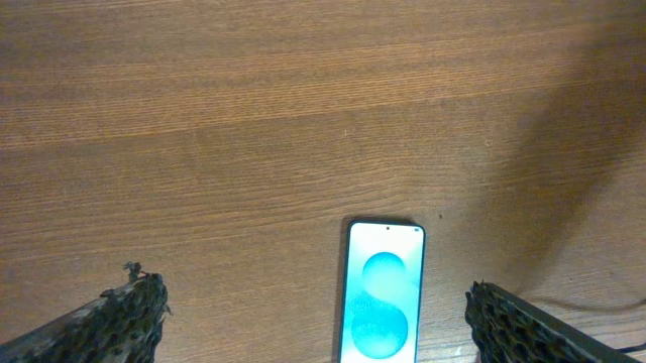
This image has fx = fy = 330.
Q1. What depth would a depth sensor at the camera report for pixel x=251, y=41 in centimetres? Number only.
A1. 31.7

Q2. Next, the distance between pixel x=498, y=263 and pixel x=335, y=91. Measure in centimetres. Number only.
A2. 24.5

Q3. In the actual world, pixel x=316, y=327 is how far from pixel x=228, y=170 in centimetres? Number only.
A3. 17.3

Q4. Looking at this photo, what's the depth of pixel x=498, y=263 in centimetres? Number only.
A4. 34.1

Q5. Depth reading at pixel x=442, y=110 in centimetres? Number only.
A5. 33.9

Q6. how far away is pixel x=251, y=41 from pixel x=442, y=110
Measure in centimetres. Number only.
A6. 20.4

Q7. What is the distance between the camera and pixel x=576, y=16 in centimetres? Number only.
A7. 36.1

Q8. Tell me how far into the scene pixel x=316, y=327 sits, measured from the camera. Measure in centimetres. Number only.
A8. 31.7

